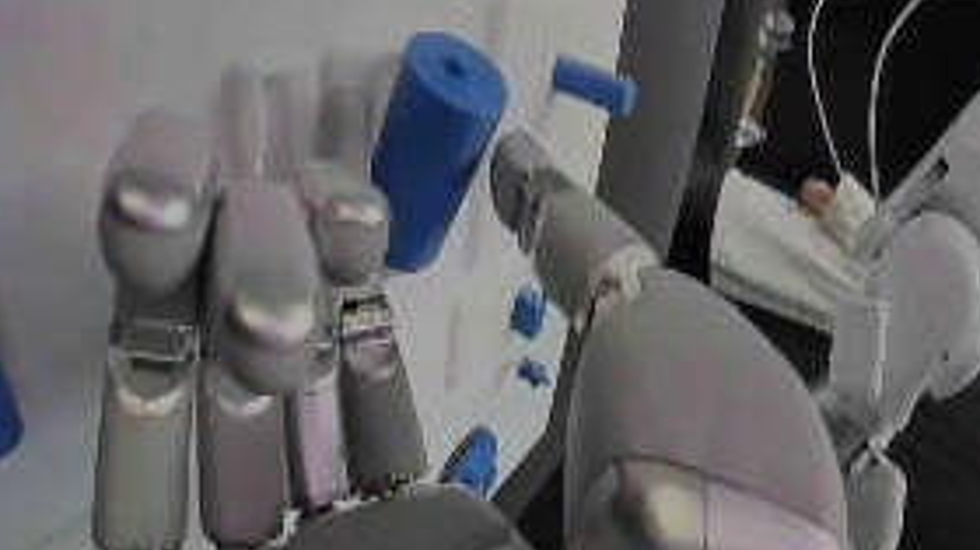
How wide should I open the fingers to get around the blue cylinder in inches? Answer in JSON. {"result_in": 1.2}
How far is the blue cylinder from where the picture was taken in inches? Answer in JSON. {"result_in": 5.2}
